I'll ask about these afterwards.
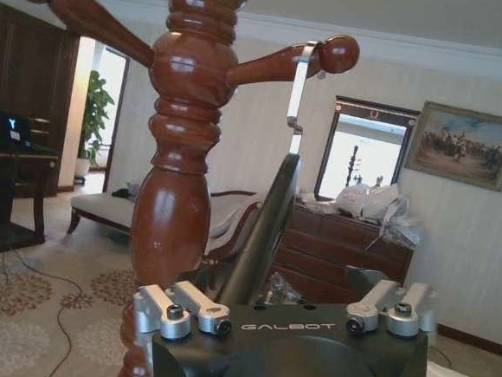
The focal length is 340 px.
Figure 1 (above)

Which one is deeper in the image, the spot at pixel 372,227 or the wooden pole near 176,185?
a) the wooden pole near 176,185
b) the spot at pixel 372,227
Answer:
b) the spot at pixel 372,227
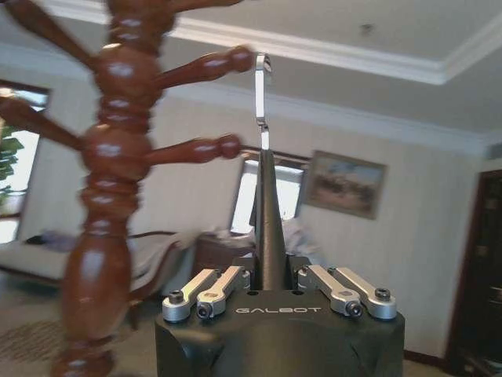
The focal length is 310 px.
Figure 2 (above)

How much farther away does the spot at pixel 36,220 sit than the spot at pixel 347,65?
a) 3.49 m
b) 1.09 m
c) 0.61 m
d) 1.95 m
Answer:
b) 1.09 m
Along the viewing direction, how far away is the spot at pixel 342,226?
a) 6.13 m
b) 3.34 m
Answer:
b) 3.34 m
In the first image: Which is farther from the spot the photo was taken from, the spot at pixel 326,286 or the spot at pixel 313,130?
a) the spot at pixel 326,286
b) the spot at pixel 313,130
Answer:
b) the spot at pixel 313,130
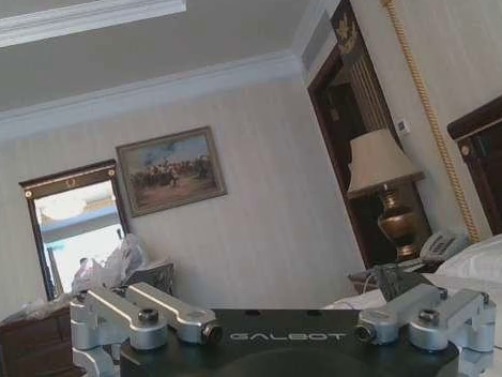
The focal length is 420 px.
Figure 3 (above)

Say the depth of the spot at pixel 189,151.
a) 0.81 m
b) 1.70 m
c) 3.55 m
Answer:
c) 3.55 m
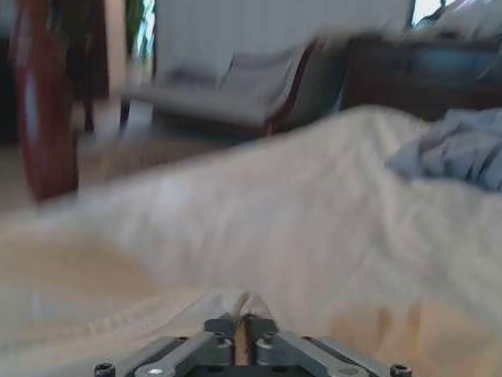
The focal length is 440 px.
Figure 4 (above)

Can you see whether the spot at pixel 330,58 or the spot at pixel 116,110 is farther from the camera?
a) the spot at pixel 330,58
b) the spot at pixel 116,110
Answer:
b) the spot at pixel 116,110
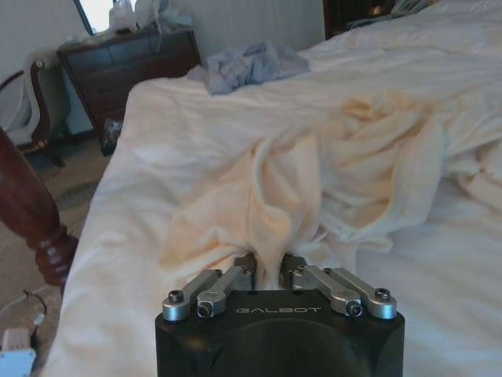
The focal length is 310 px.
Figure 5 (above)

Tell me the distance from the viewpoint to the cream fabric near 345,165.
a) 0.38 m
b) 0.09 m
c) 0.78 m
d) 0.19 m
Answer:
a) 0.38 m
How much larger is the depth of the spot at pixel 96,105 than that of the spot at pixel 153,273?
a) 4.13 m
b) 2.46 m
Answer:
b) 2.46 m
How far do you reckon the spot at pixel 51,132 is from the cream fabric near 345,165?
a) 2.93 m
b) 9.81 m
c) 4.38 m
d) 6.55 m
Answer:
a) 2.93 m
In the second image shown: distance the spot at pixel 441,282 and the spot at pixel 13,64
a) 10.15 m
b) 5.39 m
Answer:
b) 5.39 m
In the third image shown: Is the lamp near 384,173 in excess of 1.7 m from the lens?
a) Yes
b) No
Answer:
a) Yes
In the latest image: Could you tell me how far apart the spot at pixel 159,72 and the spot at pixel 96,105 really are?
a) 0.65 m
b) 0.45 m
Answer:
a) 0.65 m
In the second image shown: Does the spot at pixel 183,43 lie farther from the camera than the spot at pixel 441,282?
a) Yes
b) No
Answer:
b) No
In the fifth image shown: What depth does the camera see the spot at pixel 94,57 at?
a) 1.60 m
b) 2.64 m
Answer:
b) 2.64 m
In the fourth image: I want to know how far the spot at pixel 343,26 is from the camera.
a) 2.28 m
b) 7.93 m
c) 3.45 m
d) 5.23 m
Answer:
c) 3.45 m
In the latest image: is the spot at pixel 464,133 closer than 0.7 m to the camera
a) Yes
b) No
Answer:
a) Yes
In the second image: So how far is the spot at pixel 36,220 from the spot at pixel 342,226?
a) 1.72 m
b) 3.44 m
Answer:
b) 3.44 m
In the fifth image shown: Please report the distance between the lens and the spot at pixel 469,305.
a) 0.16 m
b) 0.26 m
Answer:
b) 0.26 m
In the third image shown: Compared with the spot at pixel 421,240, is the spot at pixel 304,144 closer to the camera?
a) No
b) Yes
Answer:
a) No
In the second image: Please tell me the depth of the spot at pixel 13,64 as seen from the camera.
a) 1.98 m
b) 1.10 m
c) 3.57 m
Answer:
c) 3.57 m
